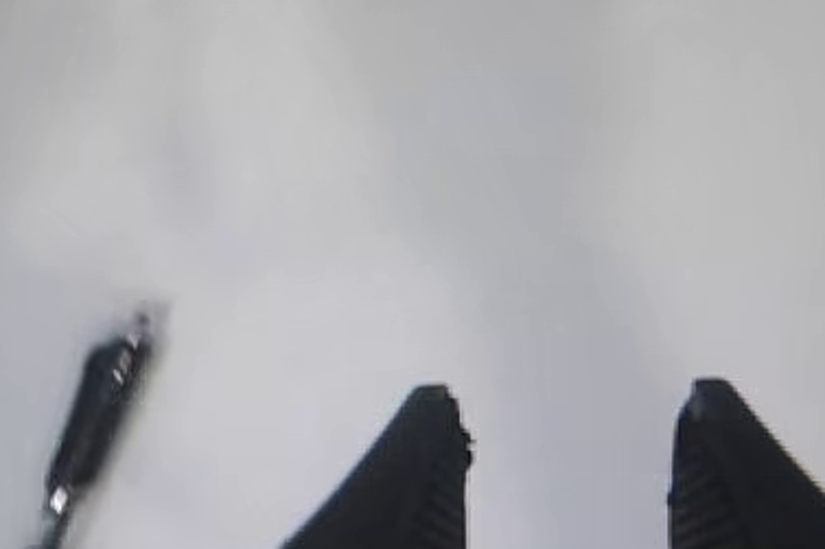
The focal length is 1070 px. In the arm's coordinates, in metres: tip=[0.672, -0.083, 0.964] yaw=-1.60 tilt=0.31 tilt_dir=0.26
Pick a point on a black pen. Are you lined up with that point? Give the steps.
Black pen: at (117, 361)
Spot straight below the gripper: (607, 200)
Offset right in the image ≈ -0.135 m
Offset up in the image ≈ -0.045 m
Image right, in the arm's axes = (cos(yaw), sin(yaw)) = (cos(-1.60), sin(-1.60)) = (-0.029, -1.000)
Image up, in the arm's axes = (-sin(yaw), cos(yaw)) = (1.000, -0.029)
Move = offset right × image right + offset up × image up = -0.135 × (-0.029, -1.000) + (-0.045) × (1.000, -0.029) = (-0.041, 0.136) m
Target = tip + move = (0.672, -0.083) + (-0.041, 0.136) = (0.631, 0.053) m
Distance to move = √((-0.041)² + 0.136²) = 0.142 m
Lined up (within 0.02 m)? 0.142 ≥ 0.02, so no
